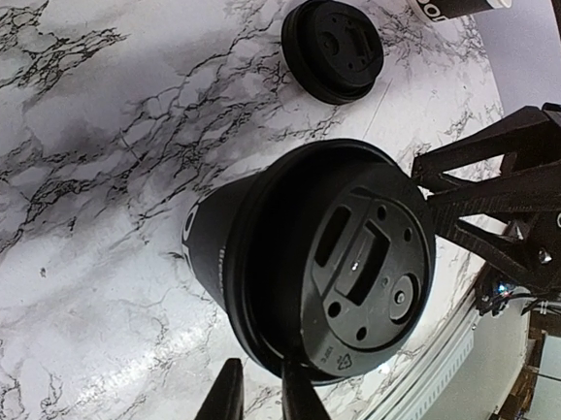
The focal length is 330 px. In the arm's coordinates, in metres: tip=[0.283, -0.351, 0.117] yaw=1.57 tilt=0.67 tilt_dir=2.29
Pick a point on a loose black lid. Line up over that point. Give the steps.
Loose black lid: at (333, 48)
Spot straight below the gripper: (260, 369)
Gap right in the picture ≈ 0.114 m
Gap up in the picture ≈ 0.163 m
Picture right, in the arm's axes = (cos(yaw), sin(yaw)) = (cos(1.57), sin(1.57)) = (0.001, 1.000)
Picture up, in the arm's axes = (-sin(yaw), cos(yaw)) = (-1.000, 0.001)
Move = gap right * picture right + gap up * picture up = 0.114 * (0.001, 1.000) + 0.163 * (-1.000, 0.001) = (-0.163, 0.114) m
Goal = tip + move = (0.283, -0.351) + (-0.163, 0.114) = (0.120, -0.237) m
Distance to move = sqrt((-0.163)^2 + 0.114^2) = 0.199 m
Lined up before moving (within 0.02 m)? 0.199 >= 0.02, so no
